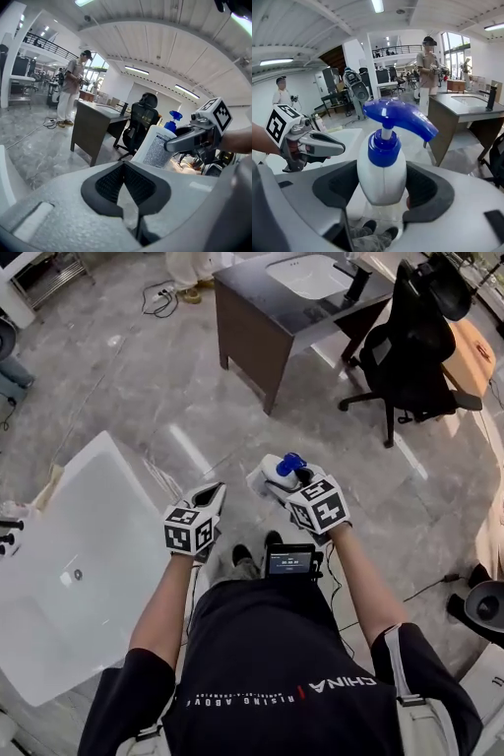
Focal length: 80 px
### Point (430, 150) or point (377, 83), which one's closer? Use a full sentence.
In the comparison between point (377, 83) and point (430, 150), the closer to the camera is point (430, 150).

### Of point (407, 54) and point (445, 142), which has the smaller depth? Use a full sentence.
Between point (407, 54) and point (445, 142), the one closer to the camera is point (445, 142).

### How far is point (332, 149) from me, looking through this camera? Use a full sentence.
From the lens, point (332, 149) is about 18.9 centimeters away.

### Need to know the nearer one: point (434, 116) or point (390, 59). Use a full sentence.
Of point (390, 59) and point (434, 116), the one nearer the lens is point (434, 116).

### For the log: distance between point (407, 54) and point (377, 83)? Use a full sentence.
distance from point (407, 54) to point (377, 83) is roughly 622.3 centimeters

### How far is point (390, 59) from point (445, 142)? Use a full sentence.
The actual distance between point (390, 59) and point (445, 142) is close to 831.3 centimeters.

